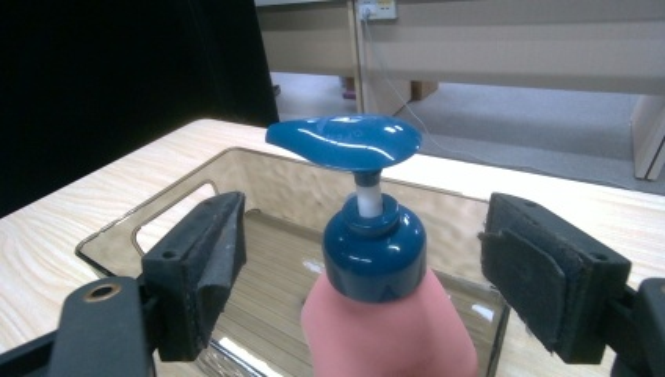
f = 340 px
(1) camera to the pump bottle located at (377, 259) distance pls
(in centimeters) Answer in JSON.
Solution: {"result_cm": 11.2}
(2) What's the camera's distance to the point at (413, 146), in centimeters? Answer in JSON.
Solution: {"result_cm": 9.9}
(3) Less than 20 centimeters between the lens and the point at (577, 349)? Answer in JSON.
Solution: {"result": true}
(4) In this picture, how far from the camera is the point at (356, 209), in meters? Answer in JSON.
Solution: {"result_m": 0.117}
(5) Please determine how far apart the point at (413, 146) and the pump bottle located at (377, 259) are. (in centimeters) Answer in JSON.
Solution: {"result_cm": 3.9}
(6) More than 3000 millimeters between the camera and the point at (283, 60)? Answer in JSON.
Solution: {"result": false}
